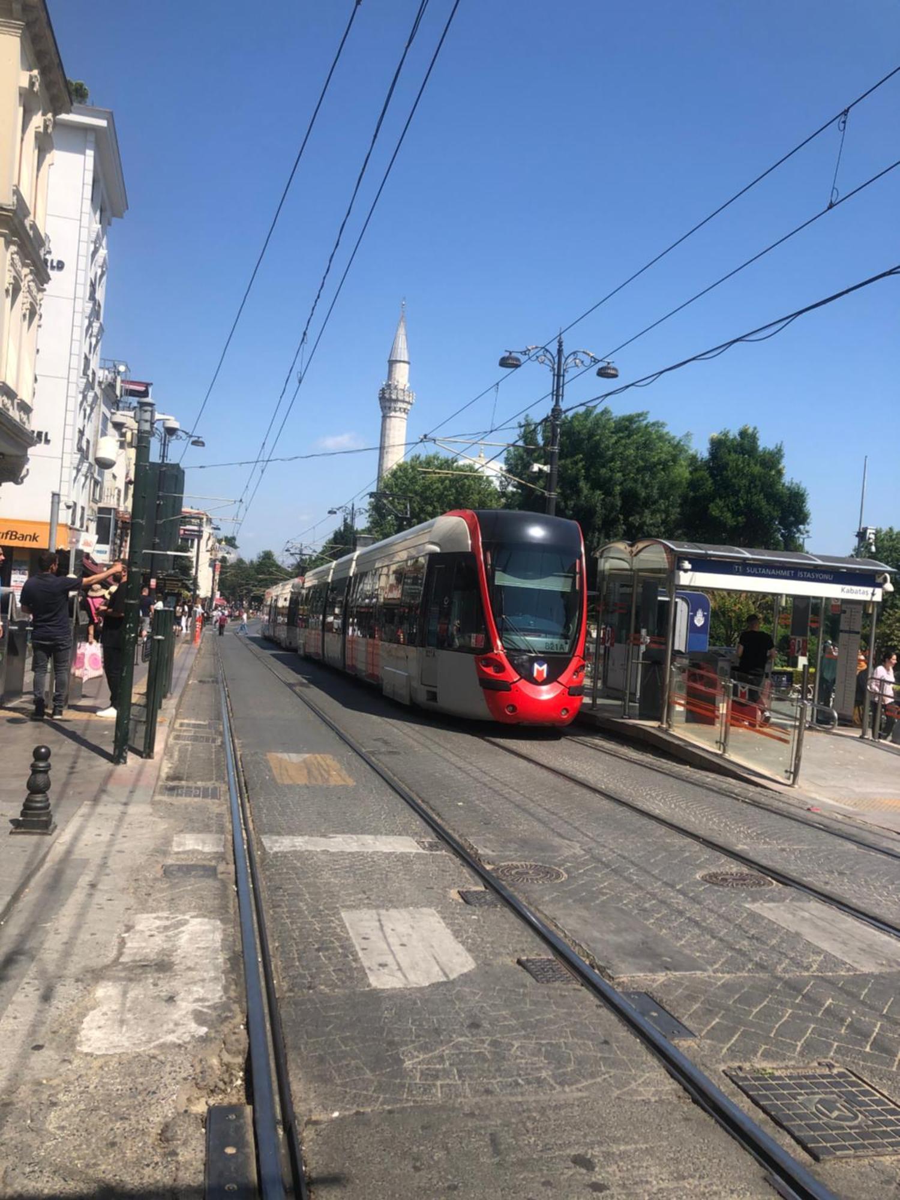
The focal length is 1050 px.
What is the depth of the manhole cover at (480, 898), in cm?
662.5
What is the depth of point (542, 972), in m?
5.332
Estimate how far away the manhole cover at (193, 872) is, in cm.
689.8
